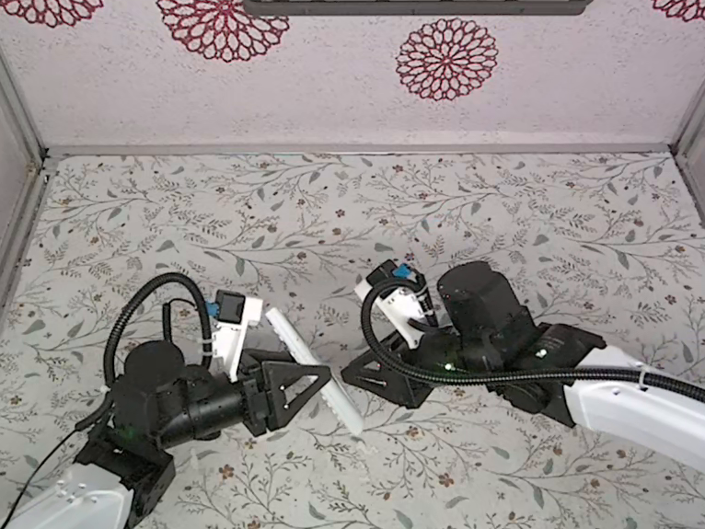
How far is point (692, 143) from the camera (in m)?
1.239
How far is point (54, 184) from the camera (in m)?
1.189
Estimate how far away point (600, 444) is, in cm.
89.7
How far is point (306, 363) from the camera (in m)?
0.746
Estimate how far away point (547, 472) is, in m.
0.873
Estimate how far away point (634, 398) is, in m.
0.542
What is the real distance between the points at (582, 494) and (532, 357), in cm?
34.8
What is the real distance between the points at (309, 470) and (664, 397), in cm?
48.3
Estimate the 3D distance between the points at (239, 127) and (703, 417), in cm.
91.6
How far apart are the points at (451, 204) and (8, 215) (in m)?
0.775
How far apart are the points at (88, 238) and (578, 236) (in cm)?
79.6
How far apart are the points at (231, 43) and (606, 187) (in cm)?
68.4
